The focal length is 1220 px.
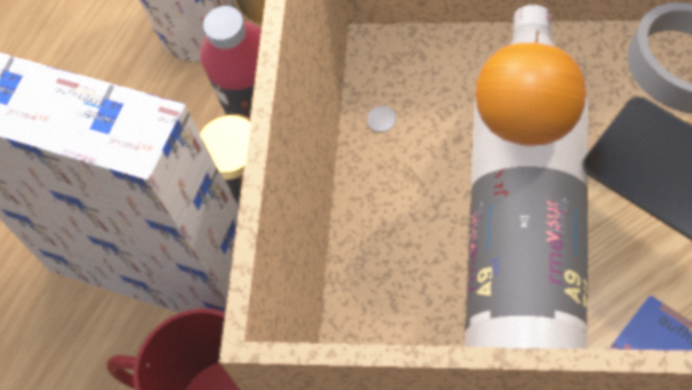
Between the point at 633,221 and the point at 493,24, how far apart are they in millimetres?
221

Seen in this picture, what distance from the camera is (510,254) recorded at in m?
0.855

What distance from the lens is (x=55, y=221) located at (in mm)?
879

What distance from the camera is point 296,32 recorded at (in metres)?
0.868

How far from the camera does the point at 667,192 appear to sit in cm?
86.8

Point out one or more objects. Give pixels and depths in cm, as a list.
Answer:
- coin (381, 119): 103.0 cm

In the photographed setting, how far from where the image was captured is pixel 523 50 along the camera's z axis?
0.837m

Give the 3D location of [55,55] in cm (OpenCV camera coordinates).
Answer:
(-26.0, -12.5, 111.7)

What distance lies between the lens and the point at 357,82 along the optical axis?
1052 mm

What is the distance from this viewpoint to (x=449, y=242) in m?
0.971

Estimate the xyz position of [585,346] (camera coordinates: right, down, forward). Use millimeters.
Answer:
(169, 106, 851)

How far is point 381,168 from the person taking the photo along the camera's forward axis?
101.1cm
